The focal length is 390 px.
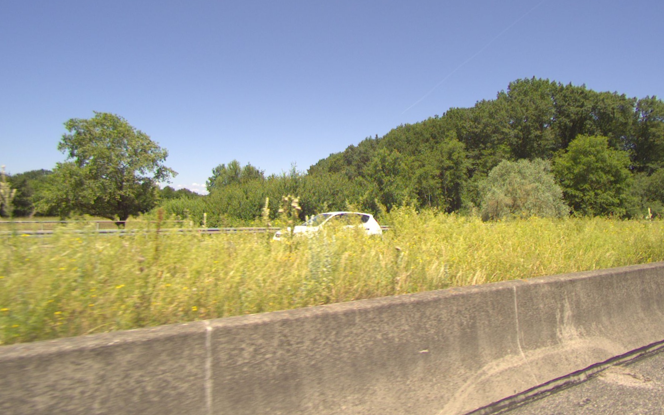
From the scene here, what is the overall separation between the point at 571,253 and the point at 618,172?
61907mm

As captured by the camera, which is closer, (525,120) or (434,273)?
(434,273)

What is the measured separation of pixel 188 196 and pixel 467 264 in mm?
32146

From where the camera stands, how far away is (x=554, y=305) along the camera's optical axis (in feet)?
11.8

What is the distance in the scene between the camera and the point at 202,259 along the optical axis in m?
3.14

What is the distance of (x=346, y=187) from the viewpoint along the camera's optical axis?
46866 millimetres

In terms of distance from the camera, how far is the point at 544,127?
75.6m

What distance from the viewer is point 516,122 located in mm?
72910

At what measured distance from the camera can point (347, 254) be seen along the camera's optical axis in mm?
3186

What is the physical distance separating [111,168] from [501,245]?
41397 millimetres

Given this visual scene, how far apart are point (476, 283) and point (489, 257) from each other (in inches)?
41.6

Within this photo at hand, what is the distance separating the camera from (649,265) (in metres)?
4.63

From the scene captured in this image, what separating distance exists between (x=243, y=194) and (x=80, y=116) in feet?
59.1

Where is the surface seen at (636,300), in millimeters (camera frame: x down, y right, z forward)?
(989, 3363, 4378)

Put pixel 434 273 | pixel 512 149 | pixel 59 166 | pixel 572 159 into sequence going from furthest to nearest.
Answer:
1. pixel 512 149
2. pixel 572 159
3. pixel 59 166
4. pixel 434 273

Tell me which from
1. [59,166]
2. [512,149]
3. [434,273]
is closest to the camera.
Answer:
[434,273]

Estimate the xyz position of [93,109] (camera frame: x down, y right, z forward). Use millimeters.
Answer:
(-10260, -25871, 42302)

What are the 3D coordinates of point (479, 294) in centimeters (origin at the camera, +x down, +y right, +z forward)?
(65, 116, 309)

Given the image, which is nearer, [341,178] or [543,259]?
[543,259]

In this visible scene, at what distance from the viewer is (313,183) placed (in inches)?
1673

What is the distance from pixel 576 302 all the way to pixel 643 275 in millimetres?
1419

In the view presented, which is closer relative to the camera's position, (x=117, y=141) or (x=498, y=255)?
(x=498, y=255)

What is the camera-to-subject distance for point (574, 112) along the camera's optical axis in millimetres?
76716
